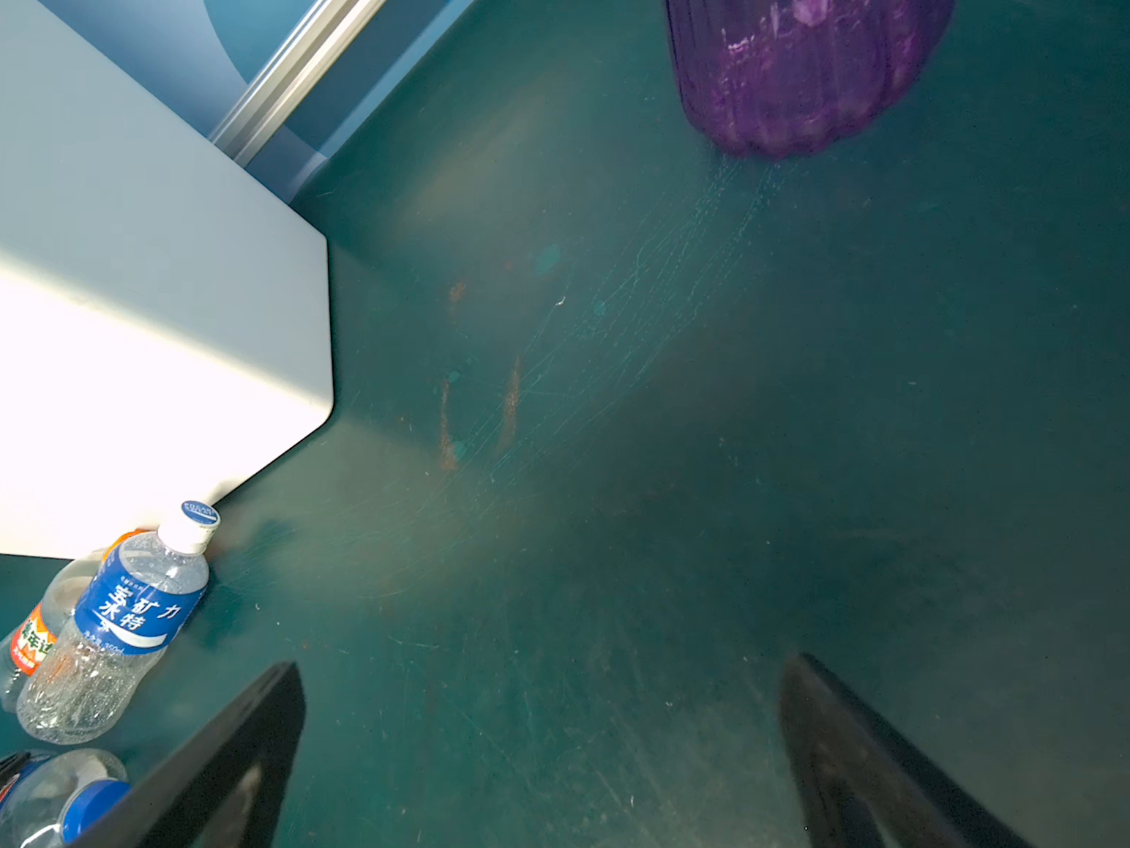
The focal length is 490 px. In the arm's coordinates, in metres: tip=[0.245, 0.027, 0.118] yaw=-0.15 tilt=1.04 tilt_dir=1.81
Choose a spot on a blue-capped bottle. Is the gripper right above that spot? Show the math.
Blue-capped bottle: pixel (137, 602)
Spot straight below the gripper: (680, 679)
Error right in the picture ≈ -0.330 m
Error up in the picture ≈ 0.040 m
Picture right, in the arm's axes = (cos(yaw), sin(yaw)) = (cos(-0.15), sin(-0.15)) = (0.989, -0.149)
Picture up, in the arm's axes = (-sin(yaw), cos(yaw)) = (0.149, 0.989)
Move = error right × picture right + error up × picture up = -0.330 × (0.989, -0.149) + 0.040 × (0.149, 0.989) = (-0.320, 0.089) m
New position = tip + move = (0.245, 0.027) + (-0.320, 0.089) = (-0.075, 0.116) m
Length of the move = √((-0.320)² + 0.089²) = 0.332 m
Lined up (within 0.02 m)? 0.332 ≥ 0.02, so no
